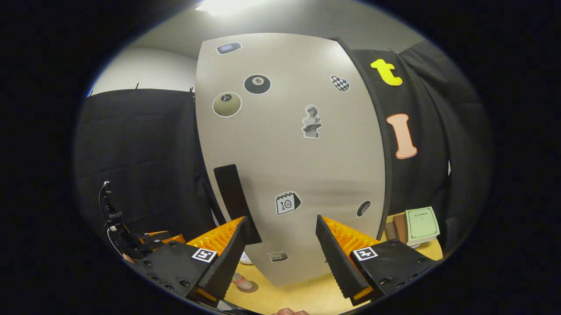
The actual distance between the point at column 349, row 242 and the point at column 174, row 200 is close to 1160 mm.
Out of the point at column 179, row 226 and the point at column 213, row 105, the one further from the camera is the point at column 179, row 226.
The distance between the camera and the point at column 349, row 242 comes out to 84 mm.
